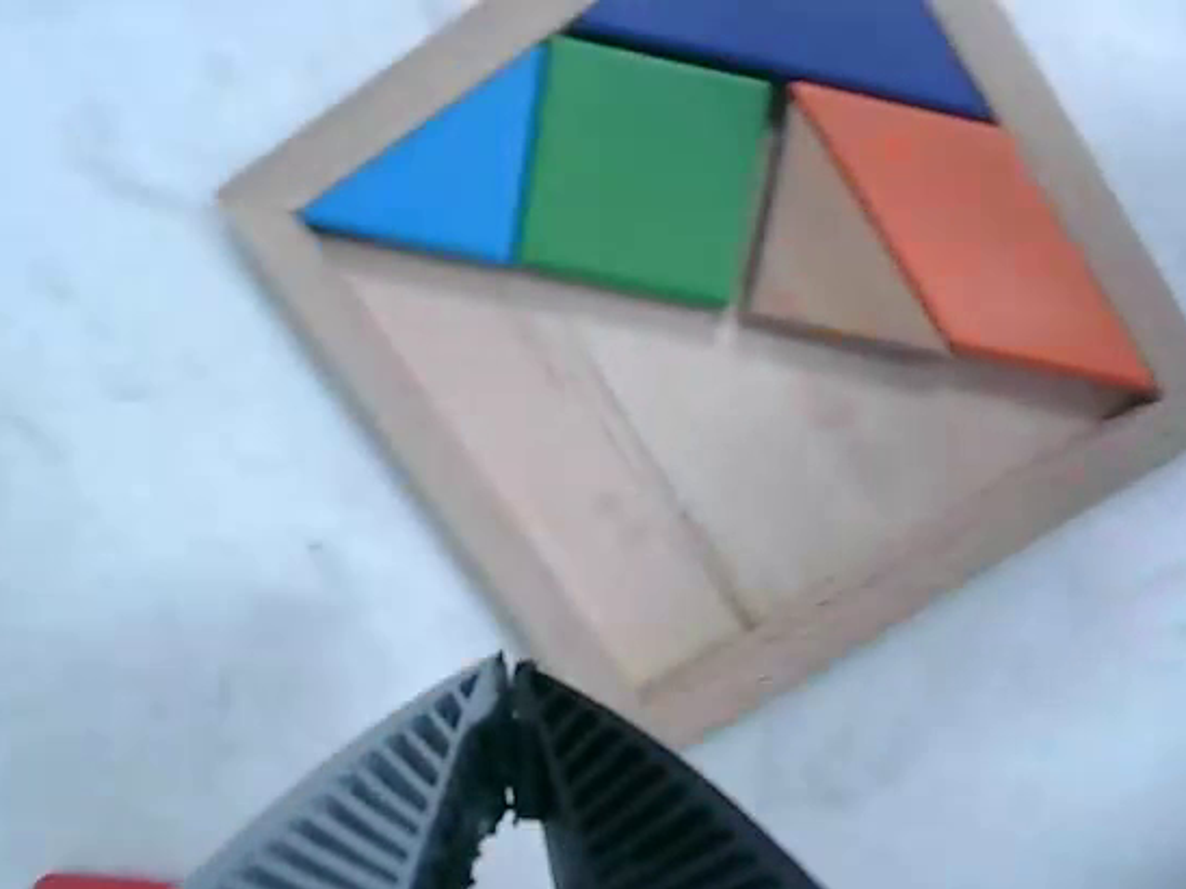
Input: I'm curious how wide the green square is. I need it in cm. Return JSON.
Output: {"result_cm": 3.6}
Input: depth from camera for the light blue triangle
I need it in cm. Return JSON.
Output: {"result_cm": 15.6}
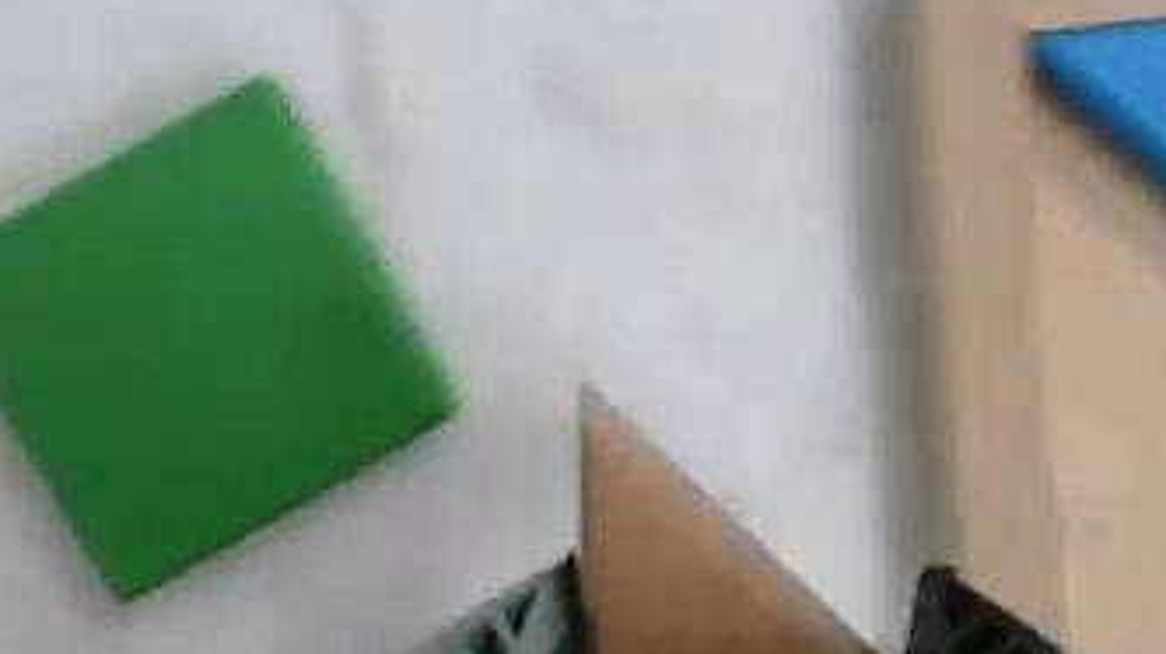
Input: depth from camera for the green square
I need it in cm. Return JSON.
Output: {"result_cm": 14.4}
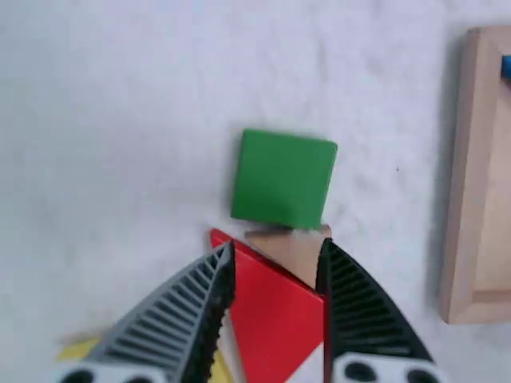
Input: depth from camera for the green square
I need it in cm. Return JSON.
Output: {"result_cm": 13.4}
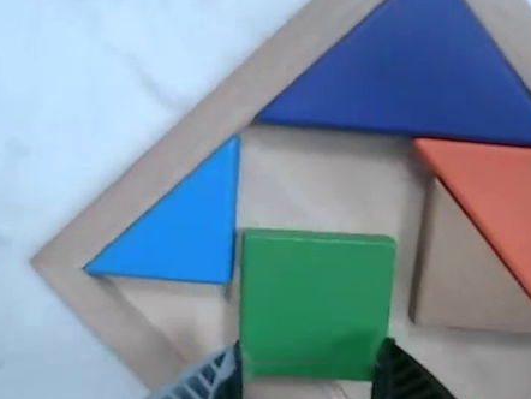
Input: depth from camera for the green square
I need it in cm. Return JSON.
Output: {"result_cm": 12.6}
